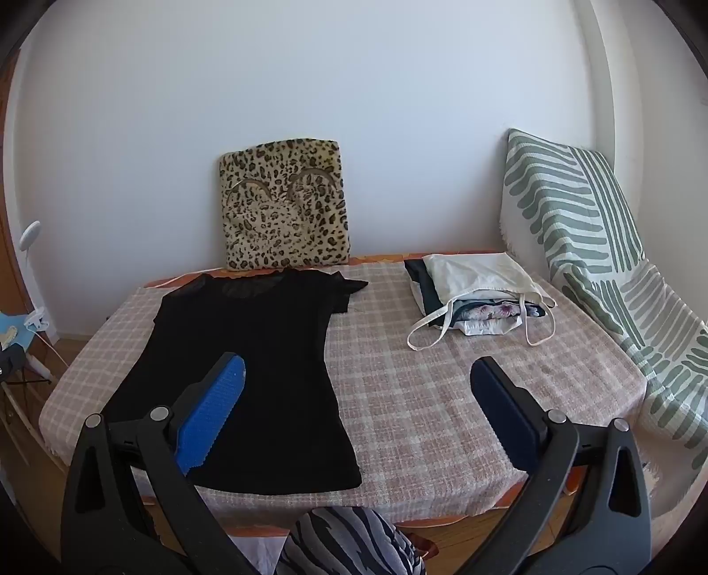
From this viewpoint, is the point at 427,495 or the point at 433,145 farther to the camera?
the point at 433,145

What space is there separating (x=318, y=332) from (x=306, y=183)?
1.385 ft

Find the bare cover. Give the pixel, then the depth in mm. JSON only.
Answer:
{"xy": [443, 398], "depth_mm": 346}

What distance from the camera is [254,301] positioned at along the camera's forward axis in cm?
62.8

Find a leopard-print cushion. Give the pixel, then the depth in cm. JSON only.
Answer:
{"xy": [283, 208], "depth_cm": 73.7}

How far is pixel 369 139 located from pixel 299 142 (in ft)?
0.68

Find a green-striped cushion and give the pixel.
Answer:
(598, 248)

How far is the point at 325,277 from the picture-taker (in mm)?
706

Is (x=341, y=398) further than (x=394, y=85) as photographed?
No

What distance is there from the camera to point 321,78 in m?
0.64

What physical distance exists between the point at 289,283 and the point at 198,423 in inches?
25.40

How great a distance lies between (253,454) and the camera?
24.7cm

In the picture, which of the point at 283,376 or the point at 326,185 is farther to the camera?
the point at 326,185

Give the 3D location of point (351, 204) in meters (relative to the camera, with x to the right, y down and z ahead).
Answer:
(-0.014, -0.230, 0.811)

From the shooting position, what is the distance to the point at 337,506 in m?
0.22

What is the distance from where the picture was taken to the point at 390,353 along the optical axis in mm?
463

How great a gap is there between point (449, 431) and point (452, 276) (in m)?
0.34

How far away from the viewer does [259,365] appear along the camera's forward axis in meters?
0.42

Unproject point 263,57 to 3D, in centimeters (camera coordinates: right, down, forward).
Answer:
(-27.8, -66.9, 58.0)

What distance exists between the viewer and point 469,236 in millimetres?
899
